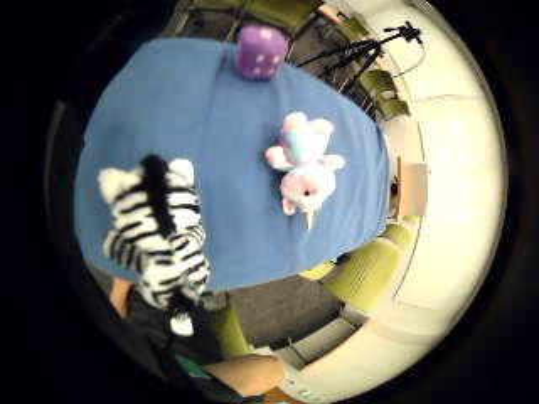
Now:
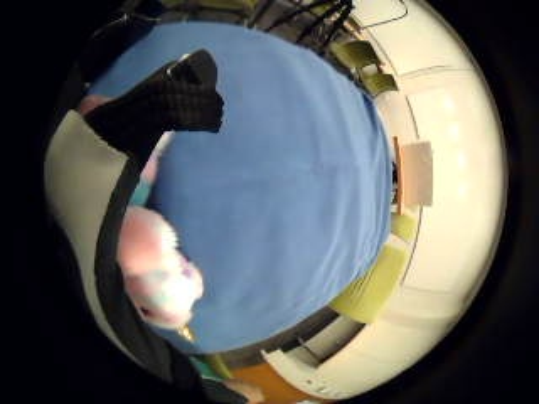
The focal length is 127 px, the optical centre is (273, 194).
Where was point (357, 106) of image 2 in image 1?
[370, 139]
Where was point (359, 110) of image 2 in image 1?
[370, 141]
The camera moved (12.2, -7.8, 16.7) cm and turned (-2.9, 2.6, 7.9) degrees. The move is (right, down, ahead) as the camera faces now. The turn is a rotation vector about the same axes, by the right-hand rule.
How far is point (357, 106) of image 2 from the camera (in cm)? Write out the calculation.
Match in image 1: (370, 139)
Lens distortion: too large to triangulate
Depth by eye ~ 20.1 cm
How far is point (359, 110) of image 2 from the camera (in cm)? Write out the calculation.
Match in image 1: (370, 141)
Lens distortion: too large to triangulate
Depth by eye ~ 20.4 cm
